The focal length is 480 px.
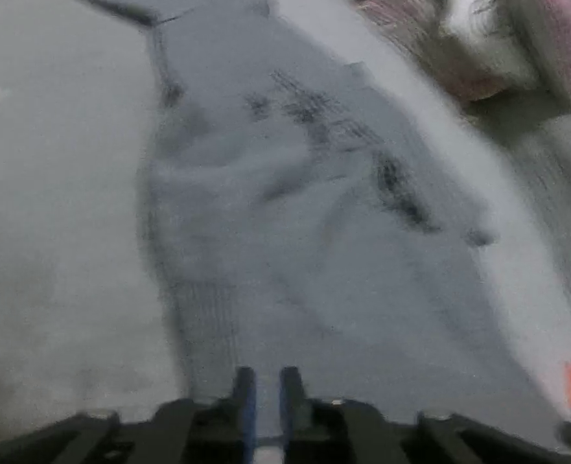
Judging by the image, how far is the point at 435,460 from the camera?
78mm

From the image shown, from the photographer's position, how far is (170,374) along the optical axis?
0.19 meters

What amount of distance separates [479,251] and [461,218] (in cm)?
4.8

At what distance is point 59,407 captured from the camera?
14.7 cm

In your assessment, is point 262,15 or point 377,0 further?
point 377,0

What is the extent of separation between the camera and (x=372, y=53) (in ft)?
2.79

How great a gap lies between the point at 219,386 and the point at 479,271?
434mm

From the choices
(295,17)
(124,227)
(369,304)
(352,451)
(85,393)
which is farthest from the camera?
(295,17)

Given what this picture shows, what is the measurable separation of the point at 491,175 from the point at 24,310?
939 millimetres

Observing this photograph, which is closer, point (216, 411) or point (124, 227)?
point (216, 411)

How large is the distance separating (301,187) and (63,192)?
185mm

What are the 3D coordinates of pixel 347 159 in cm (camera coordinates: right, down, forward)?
(5.6, -6.6, 43.8)

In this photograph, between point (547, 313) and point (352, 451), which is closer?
point (352, 451)

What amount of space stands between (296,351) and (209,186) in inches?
4.12

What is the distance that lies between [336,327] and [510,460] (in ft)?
0.67

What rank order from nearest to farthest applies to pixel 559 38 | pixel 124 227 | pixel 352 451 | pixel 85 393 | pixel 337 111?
pixel 352 451
pixel 85 393
pixel 124 227
pixel 337 111
pixel 559 38

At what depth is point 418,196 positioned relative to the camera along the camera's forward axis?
52.7 cm

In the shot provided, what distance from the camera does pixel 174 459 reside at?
7.3 centimetres

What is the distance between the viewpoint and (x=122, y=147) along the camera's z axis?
243 millimetres

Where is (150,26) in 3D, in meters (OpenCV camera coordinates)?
(-0.102, -0.159, 0.339)

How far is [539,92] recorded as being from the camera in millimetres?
1161

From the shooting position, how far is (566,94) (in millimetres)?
1055

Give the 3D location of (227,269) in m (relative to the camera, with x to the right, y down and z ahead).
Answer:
(-0.029, 0.019, 0.244)
